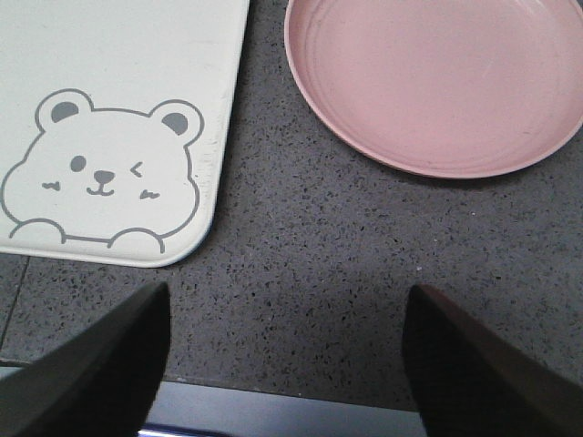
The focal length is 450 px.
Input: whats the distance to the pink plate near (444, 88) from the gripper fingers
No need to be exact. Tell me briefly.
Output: 24 centimetres.
